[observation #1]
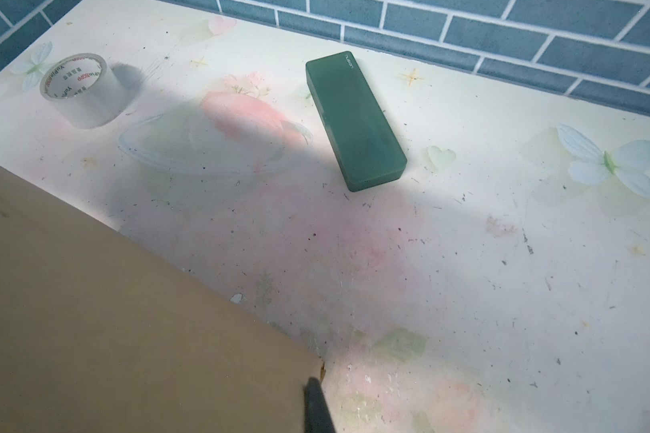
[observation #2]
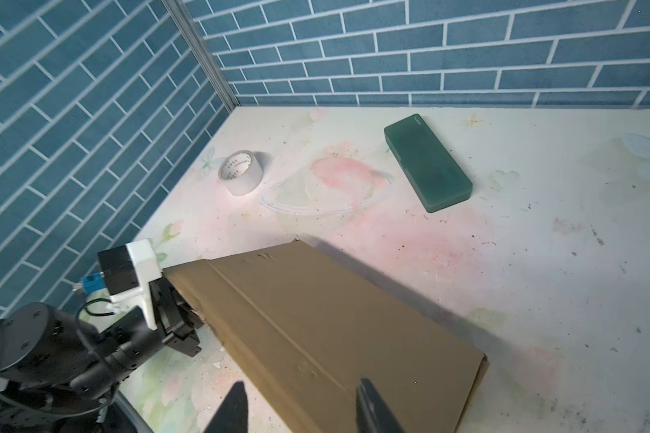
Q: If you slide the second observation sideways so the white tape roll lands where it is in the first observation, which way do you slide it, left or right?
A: left
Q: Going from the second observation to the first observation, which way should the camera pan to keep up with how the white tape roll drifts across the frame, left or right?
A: left
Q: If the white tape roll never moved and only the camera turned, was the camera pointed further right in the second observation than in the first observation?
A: no
